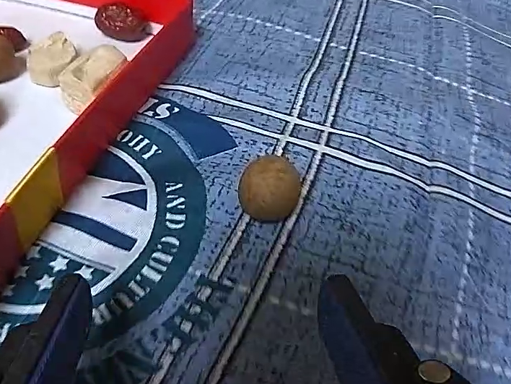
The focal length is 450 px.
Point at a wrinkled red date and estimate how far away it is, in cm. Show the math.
Pixel: (115, 21)
Endpoints: (94, 22), (147, 22)
Size in pixels = 147 − 94 = 53 px
Real size ≈ 2.8 cm
Depth = focal length × real size / size in pixels = 450 × 2.8 / 53 = 23.8 cm
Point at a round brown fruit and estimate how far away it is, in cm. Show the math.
Pixel: (268, 184)
Endpoints: (269, 155), (269, 221)
Size in pixels = 221 − 155 = 66 px
Real size ≈ 2.3 cm
Depth = focal length × real size / size in pixels = 450 × 2.3 / 66 = 15.7 cm
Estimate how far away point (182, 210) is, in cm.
16.4
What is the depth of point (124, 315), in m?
0.139
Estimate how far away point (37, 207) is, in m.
0.145
